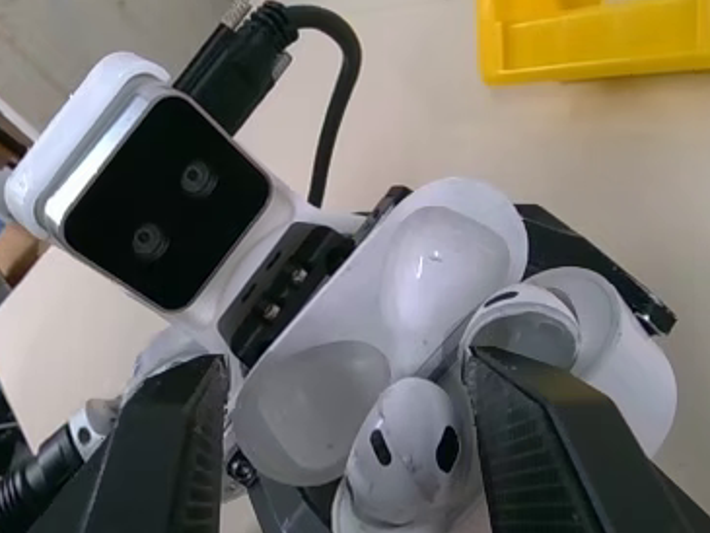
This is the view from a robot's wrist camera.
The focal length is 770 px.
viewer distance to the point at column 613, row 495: 2.6 inches
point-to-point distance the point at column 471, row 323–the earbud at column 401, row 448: 0.9 inches
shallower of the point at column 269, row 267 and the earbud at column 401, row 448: The earbud at column 401, row 448
